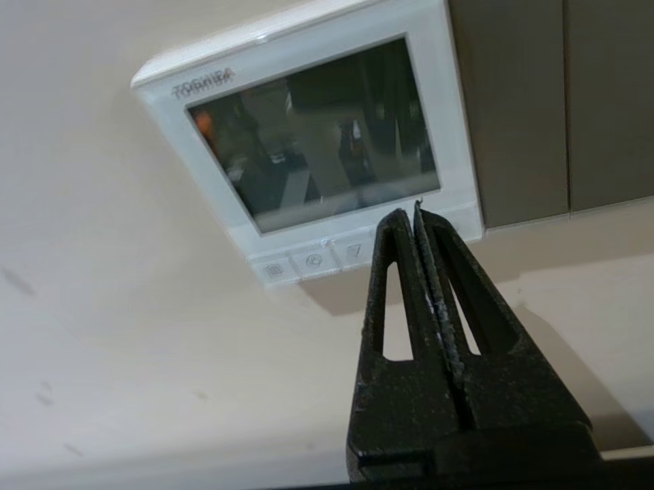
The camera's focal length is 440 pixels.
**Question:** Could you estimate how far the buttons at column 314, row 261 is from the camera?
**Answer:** I'd estimate 0.159 m.

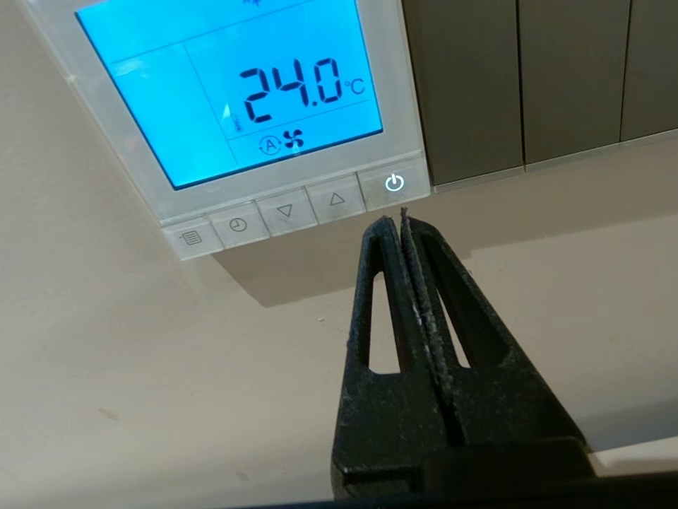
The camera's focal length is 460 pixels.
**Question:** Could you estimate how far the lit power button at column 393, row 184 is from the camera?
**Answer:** I'd estimate 0.136 m.

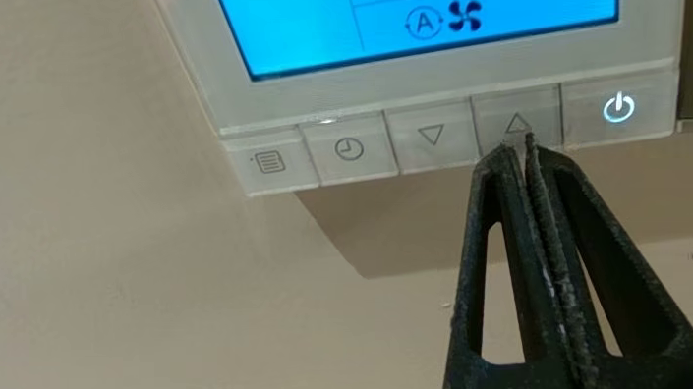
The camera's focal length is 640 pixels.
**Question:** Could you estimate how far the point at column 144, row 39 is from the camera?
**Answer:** I'd estimate 0.129 m.

